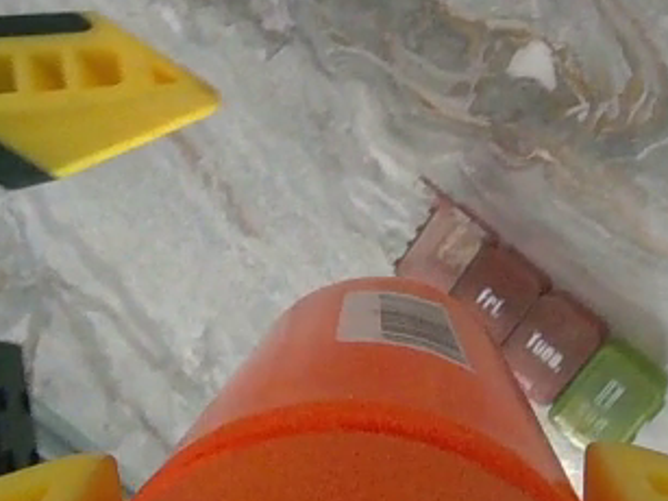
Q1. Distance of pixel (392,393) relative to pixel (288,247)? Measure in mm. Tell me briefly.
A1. Roughly 335mm in a straight line.

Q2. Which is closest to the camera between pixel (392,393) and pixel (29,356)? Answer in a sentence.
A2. Pretty sure it's pixel (392,393).

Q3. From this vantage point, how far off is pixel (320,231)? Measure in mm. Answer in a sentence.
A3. It's about 411mm away.

